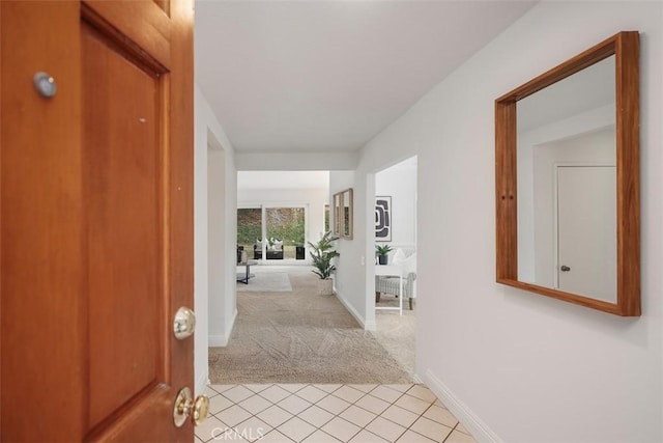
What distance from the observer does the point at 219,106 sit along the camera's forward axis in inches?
102

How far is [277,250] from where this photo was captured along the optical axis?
1010cm

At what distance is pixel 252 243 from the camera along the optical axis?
10.0 meters

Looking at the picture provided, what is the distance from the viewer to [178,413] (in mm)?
681

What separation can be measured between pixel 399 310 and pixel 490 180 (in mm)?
3374

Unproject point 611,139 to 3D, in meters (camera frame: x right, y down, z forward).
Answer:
(0.93, -0.27, 1.06)

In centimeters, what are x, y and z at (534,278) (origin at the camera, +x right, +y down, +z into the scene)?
(89, 25, 141)

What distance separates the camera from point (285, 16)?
4.70 feet

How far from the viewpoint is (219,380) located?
2.51 m

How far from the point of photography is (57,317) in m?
0.43

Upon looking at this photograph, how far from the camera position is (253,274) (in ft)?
26.4

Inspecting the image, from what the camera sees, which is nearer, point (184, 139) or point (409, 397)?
point (184, 139)

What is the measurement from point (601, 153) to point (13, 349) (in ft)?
5.12

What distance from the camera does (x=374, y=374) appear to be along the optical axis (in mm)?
2662

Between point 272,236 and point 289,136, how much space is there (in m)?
6.90

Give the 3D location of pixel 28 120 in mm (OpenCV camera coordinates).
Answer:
(-385, -128, 407)

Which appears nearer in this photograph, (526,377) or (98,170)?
(98,170)

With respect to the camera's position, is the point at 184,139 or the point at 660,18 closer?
the point at 184,139

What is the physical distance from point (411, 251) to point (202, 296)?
445 cm

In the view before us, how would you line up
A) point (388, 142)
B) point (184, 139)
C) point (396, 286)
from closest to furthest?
point (184, 139)
point (388, 142)
point (396, 286)

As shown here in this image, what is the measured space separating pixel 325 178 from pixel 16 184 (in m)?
7.88

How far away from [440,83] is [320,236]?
7.72 m

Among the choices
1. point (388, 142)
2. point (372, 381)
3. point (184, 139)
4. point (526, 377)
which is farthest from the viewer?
point (388, 142)
